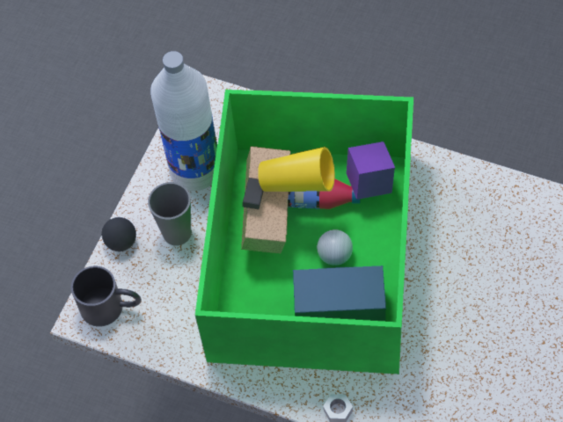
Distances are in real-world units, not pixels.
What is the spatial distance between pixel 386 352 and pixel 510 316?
9.19 inches

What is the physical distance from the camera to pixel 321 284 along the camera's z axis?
2.143 meters

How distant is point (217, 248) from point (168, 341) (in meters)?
0.168

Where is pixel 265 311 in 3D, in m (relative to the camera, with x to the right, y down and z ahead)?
(-0.026, 0.160, 2.212)

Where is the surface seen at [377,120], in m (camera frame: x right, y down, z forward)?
(0.155, -0.145, 2.252)

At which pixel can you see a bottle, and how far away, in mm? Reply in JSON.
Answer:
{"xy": [185, 122], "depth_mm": 2157}

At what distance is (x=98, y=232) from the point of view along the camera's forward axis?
9.847 ft

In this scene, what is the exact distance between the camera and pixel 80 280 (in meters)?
2.198

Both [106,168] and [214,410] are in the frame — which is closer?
[214,410]

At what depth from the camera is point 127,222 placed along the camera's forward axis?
7.389ft

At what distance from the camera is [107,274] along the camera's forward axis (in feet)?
7.199

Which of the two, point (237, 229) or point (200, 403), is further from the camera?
point (200, 403)

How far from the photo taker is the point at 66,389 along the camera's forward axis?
9.262 ft

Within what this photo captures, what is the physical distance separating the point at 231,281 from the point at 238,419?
608 mm

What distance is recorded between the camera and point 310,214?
2.296 metres

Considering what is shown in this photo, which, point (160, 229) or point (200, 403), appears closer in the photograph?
point (160, 229)

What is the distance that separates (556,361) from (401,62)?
1.191 m

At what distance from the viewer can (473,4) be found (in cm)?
325.2

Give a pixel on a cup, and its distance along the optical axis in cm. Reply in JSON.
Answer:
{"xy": [171, 212], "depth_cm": 228.2}
